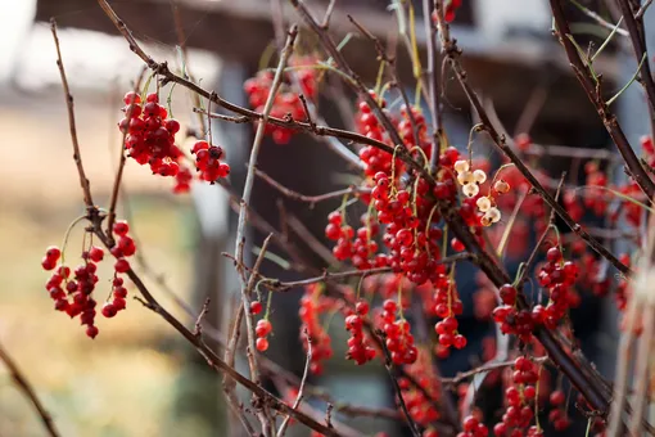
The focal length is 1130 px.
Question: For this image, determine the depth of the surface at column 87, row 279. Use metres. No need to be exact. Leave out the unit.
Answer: 0.60

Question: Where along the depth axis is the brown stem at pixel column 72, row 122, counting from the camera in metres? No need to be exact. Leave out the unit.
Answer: 0.57

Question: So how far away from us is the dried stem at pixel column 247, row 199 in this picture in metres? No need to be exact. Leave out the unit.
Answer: 0.62

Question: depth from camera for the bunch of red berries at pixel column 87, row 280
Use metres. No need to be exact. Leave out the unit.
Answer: 0.60

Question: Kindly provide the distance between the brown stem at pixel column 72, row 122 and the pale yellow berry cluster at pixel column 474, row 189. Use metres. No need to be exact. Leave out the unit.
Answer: 0.21

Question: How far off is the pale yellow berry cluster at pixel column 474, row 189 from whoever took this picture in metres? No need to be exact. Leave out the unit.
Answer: 0.61

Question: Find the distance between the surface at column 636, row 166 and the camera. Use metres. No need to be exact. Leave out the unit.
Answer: 0.60

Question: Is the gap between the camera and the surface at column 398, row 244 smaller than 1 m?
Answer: yes

